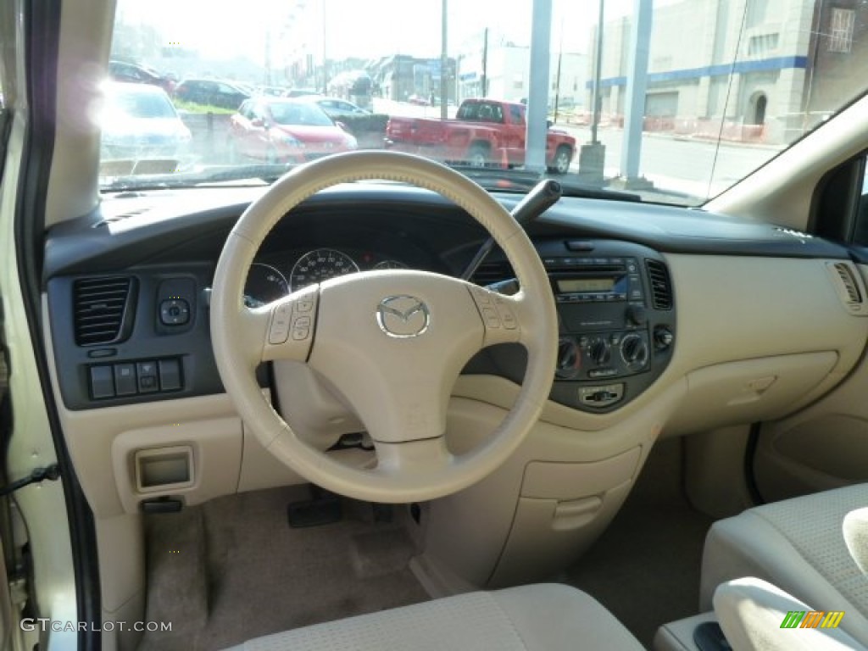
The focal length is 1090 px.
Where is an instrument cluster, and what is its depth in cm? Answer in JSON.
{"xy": [306, 271], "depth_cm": 146.9}
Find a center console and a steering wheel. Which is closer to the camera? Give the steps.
Center console: at (604, 322), depth ≈ 156.3 cm
Steering wheel: at (383, 338), depth ≈ 120.7 cm
Compare the depths: 120.7 < 156.3
Closer to the camera: steering wheel
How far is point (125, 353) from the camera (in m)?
1.39
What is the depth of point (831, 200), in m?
1.92
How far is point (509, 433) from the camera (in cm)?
122.7
